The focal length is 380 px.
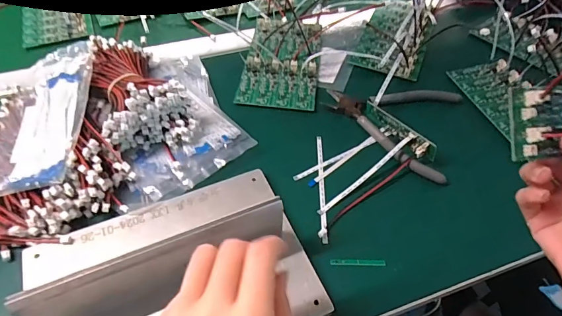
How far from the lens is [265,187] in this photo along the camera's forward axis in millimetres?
340

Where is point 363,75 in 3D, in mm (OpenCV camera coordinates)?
(99, -99, 453)

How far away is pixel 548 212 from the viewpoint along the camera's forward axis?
263 millimetres

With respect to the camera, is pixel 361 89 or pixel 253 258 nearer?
pixel 253 258

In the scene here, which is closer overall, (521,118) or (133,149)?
(521,118)

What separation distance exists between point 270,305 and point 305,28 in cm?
40.0

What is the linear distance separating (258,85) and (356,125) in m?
0.120

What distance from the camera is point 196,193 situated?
33.4 centimetres

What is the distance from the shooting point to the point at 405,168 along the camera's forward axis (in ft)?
1.182

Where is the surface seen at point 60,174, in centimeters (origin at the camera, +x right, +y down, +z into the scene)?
(-18.0, 1.4, 30.9)

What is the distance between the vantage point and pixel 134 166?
35.0 cm

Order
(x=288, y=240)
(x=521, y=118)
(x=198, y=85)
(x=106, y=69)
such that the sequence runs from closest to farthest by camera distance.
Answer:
(x=521, y=118)
(x=288, y=240)
(x=106, y=69)
(x=198, y=85)

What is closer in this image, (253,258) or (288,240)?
(253,258)

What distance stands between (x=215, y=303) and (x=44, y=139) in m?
0.252

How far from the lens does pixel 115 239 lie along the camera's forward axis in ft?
0.997

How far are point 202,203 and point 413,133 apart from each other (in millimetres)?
207

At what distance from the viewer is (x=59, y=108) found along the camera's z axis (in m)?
0.352

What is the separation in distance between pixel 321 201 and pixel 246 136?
0.319 ft

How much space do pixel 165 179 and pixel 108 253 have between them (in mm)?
78

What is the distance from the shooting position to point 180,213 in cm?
32.1

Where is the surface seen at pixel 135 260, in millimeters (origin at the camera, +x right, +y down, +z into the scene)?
(-93, 65, 240)

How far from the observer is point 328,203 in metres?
0.340

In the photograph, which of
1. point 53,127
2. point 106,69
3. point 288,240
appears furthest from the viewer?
point 106,69
